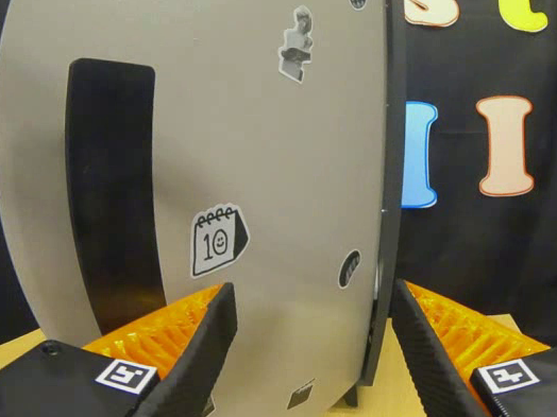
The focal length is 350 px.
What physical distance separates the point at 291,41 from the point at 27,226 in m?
0.196

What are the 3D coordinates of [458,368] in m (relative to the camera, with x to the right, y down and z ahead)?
(0.052, 0.056, 0.084)

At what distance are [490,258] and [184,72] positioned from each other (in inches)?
35.84

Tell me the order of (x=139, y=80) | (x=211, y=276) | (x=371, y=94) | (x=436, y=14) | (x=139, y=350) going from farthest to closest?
(x=436, y=14) → (x=371, y=94) → (x=211, y=276) → (x=139, y=80) → (x=139, y=350)

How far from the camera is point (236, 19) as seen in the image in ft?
0.544

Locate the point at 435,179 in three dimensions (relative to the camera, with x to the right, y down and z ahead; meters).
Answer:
(0.381, -0.075, 0.790)

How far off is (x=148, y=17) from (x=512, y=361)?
0.197 m

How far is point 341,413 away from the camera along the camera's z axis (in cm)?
49.3

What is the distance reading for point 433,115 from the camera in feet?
2.451

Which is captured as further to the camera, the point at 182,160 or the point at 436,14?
the point at 436,14

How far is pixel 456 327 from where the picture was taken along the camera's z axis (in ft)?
0.348

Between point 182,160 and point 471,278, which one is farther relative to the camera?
point 471,278

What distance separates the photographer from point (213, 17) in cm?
15.4

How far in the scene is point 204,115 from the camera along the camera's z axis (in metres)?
0.166

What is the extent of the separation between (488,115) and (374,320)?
653 millimetres

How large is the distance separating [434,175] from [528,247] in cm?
35.8

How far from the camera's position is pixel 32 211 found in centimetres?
10.8

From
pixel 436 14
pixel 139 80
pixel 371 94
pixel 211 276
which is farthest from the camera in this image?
pixel 436 14

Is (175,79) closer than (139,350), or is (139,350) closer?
(139,350)

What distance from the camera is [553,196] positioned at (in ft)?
2.296

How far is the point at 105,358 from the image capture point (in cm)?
8.4

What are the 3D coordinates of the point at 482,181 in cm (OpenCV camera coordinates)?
(50.1, -6.5, 75.9)

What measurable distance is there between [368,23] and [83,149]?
283 millimetres
